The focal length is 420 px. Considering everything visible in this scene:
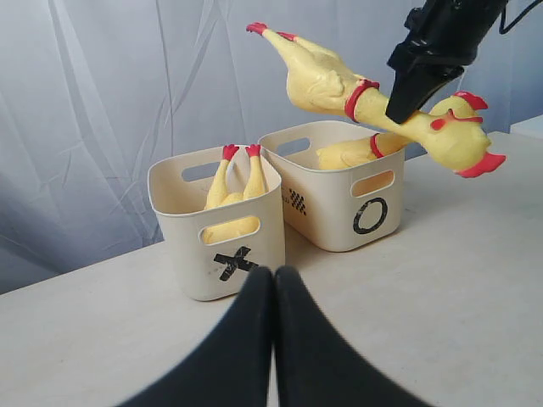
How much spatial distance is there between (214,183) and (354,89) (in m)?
0.258

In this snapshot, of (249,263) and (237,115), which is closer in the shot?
(249,263)

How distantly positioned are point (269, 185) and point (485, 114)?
787mm

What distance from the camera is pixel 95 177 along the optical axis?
32.22 inches

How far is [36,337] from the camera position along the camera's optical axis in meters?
0.553

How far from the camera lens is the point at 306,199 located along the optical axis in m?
0.612

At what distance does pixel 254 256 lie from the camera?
56.3 centimetres

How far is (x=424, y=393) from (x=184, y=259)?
31.3 centimetres

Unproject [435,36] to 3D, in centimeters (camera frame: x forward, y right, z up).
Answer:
(42.7, 16.7, 15.0)

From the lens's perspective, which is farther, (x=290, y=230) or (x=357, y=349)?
(x=290, y=230)

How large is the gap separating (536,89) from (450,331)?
95.7 cm

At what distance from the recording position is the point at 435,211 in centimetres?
72.6

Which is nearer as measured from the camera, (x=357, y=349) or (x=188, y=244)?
(x=357, y=349)

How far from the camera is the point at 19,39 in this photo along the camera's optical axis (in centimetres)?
69.1

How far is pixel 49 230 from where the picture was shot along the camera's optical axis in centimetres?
83.8

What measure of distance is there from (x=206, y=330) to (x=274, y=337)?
1.514ft

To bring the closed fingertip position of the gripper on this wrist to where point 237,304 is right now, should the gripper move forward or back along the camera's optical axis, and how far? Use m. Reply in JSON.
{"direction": "back", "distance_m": 0.027}

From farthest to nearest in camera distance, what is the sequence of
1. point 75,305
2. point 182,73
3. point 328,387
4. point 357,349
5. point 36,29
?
1. point 182,73
2. point 36,29
3. point 75,305
4. point 357,349
5. point 328,387

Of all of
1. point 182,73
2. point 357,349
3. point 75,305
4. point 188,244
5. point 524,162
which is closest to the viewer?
point 357,349

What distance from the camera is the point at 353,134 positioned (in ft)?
2.496

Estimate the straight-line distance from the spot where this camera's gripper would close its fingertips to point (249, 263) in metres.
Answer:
0.452

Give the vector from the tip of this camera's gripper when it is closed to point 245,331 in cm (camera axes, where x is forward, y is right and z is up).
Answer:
(-3.8, -0.7, 0.3)

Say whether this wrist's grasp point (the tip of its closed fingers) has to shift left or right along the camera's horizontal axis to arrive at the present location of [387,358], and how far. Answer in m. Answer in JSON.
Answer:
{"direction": "right", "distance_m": 0.124}

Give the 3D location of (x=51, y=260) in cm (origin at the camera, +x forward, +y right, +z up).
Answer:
(89.1, -46.3, -16.1)

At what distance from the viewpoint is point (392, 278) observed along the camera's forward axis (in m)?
0.575

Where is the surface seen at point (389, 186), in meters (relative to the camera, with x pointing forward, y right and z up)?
(0.631, 0.180, -0.004)

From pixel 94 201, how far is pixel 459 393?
0.705 metres
